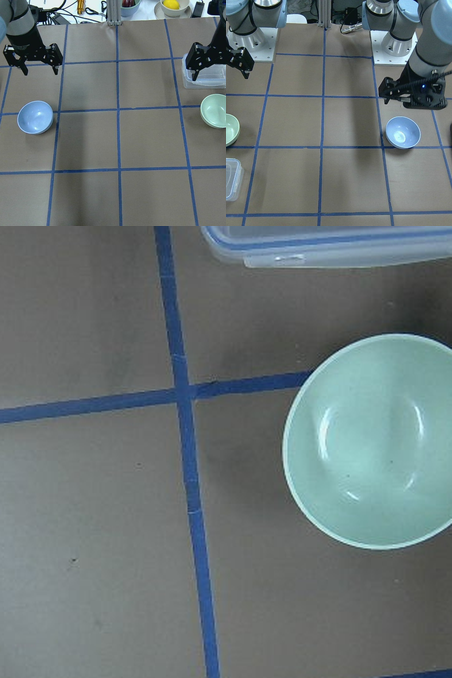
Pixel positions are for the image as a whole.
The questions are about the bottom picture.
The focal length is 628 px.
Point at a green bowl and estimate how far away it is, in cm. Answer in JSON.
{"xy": [389, 439], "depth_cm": 44.4}
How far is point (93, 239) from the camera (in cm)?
41.1
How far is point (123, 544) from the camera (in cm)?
46.0
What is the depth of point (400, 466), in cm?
44.7
